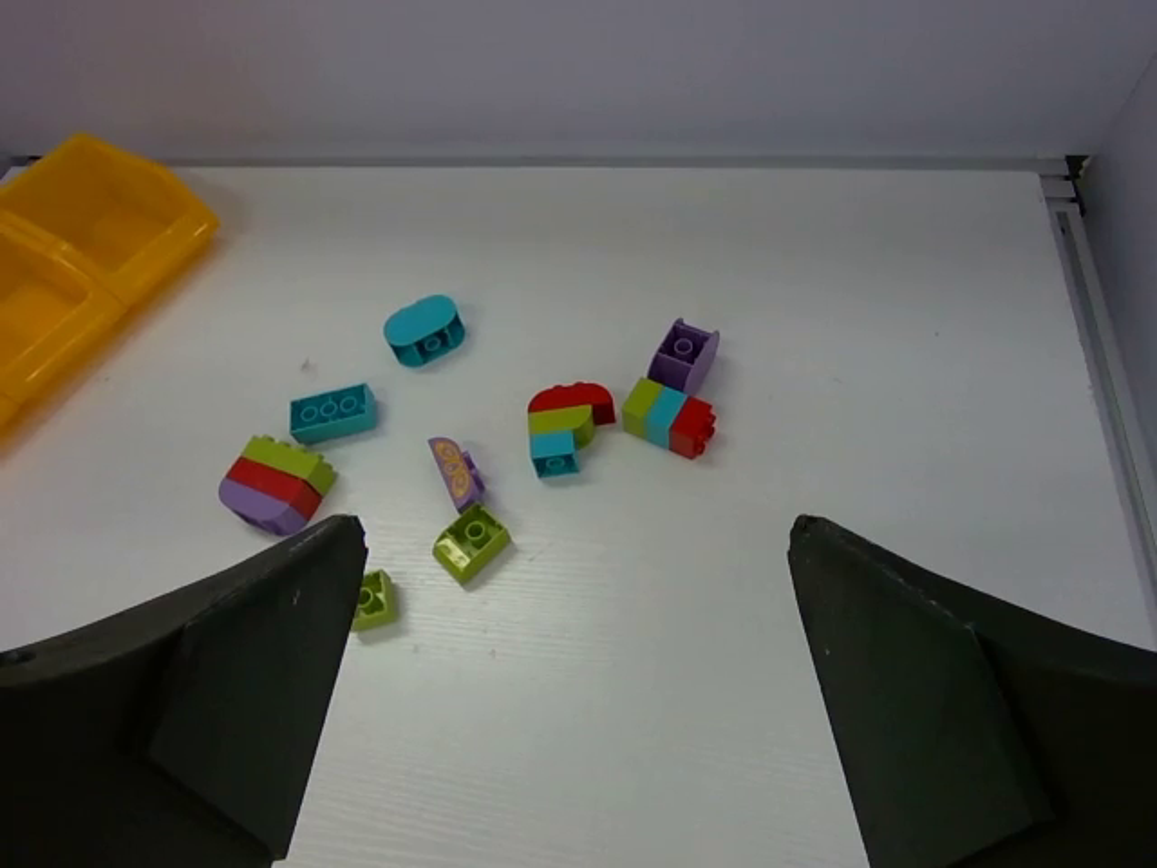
1. What width must the gripper clear to close on the purple lego at 684,357? Report lengths in centimeters.
3.9 centimetres
2. Of the purple lego at 684,357 and the glossy orange tray at 102,225, which lies nearer to the camera?
the purple lego
